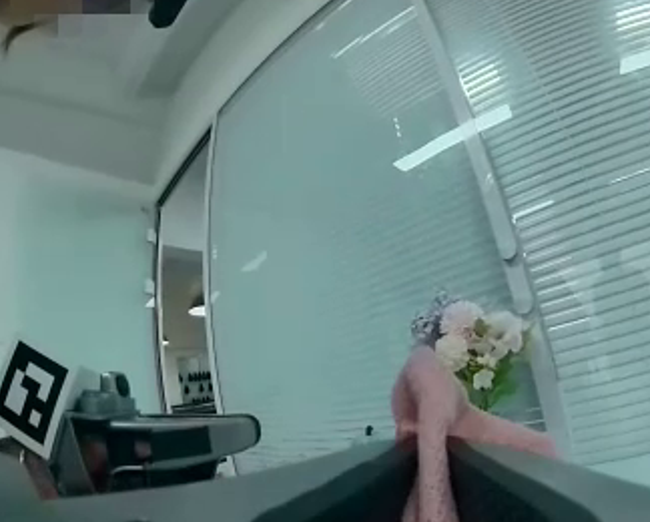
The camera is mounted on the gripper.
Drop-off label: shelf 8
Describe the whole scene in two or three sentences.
The view looks up across an indoor room with large glass panels and horizontal blinds. A pink cloth hangs over a grey edge in front of a bunch of pale flowers. At the lower left there is a dark device beside a black-and-white square marker, and a narrow opening behind it shows another room.
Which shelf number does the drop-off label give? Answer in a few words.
Shelf 8
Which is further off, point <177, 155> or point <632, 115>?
point <177, 155>
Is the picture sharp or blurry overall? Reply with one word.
Blurry
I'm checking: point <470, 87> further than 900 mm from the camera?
nope
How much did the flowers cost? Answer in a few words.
Can't tell from the photo.
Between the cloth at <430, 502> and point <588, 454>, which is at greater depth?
point <588, 454>
